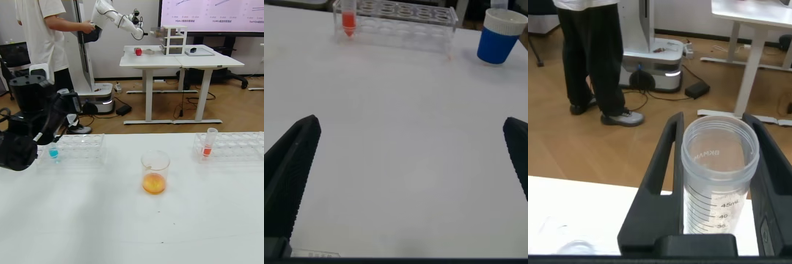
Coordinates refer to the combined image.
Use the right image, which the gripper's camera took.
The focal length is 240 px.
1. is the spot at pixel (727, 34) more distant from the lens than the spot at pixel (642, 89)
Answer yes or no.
yes
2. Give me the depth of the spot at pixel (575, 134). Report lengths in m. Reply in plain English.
Looks like 1.54 metres.
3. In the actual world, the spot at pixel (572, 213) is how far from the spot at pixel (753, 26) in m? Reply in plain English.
That's roughly 1.29 metres.
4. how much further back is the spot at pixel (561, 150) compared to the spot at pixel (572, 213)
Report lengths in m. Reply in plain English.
That's about 1.09 metres.
